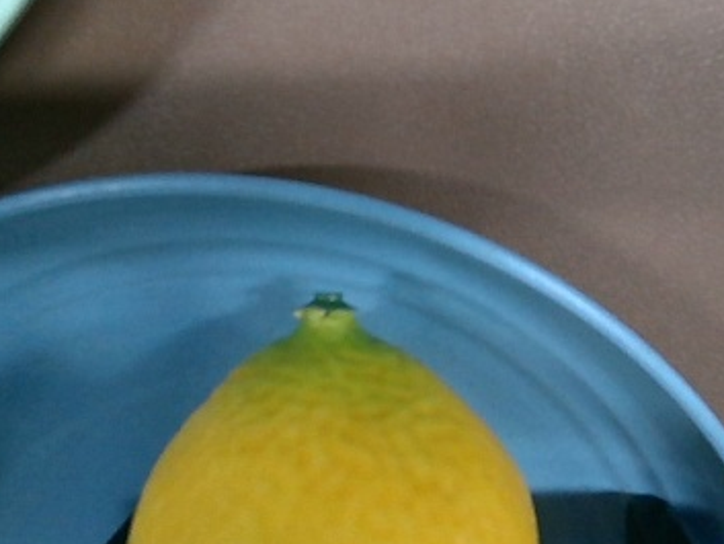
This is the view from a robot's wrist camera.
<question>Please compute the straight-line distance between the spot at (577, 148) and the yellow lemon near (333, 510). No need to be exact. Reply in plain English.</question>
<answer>From the spot at (577, 148) to the yellow lemon near (333, 510) it is 7 cm.</answer>
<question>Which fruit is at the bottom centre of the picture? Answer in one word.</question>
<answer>Lemon</answer>
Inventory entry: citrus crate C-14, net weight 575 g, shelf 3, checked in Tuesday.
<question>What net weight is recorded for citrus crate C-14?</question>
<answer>575 g</answer>
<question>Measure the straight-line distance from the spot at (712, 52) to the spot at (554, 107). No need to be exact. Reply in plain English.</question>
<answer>The spot at (712, 52) and the spot at (554, 107) sit about 3 cm from each other.</answer>
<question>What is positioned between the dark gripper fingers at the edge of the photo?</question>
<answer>A yellow lemon</answer>
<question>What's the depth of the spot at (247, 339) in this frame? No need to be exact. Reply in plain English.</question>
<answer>As far as I can tell, the spot at (247, 339) is 15 cm from the camera.</answer>
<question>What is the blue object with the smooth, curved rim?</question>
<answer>It is a blue plate.</answer>
